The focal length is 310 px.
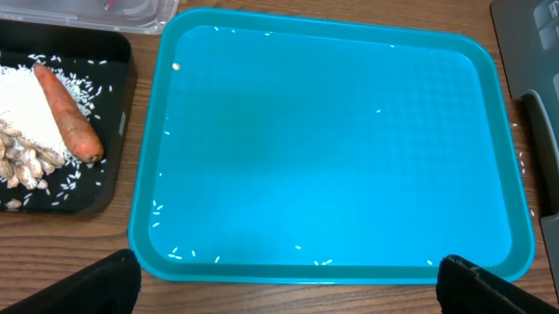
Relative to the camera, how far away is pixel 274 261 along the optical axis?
0.304m

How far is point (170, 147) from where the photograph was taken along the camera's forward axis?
0.328m

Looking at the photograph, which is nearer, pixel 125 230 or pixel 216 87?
pixel 125 230

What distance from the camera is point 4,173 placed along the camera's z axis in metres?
0.296

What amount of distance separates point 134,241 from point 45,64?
8.81 inches

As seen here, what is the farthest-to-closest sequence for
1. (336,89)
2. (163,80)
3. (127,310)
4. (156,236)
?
(336,89)
(163,80)
(156,236)
(127,310)

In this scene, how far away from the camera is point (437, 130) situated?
0.366 m

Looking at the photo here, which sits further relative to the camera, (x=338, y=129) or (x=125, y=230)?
(x=338, y=129)

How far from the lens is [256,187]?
0.325 metres

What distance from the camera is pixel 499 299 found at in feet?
0.221

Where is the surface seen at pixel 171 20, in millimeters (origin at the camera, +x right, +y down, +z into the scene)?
(-122, -154, 356)

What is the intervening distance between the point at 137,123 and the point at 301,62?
0.198m

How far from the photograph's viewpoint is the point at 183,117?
13.36 inches

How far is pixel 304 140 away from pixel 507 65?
302 mm

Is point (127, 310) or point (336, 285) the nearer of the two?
point (127, 310)

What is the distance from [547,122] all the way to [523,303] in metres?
0.391

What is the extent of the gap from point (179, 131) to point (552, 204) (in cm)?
42.3

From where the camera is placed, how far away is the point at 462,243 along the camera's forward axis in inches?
12.90

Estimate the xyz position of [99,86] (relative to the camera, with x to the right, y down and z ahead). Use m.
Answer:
(-0.193, -0.076, 0.342)

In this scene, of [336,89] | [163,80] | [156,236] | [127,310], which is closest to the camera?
[127,310]

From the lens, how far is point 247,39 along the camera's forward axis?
378mm

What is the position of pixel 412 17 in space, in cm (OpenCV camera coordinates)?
(18.3, -19.1, 42.1)

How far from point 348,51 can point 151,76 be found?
0.773 feet
